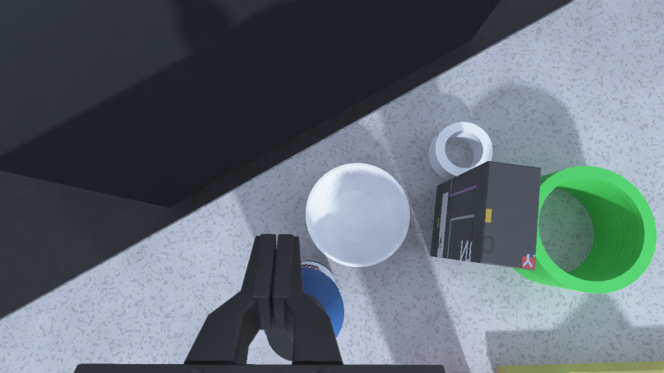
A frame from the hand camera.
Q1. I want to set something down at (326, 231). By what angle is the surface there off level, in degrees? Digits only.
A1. 39

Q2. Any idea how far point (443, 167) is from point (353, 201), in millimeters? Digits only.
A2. 80

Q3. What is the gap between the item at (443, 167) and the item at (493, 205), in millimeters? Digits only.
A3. 6

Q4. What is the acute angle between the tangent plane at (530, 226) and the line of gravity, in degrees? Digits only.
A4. 90

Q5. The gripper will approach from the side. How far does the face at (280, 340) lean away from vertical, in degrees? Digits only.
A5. 90

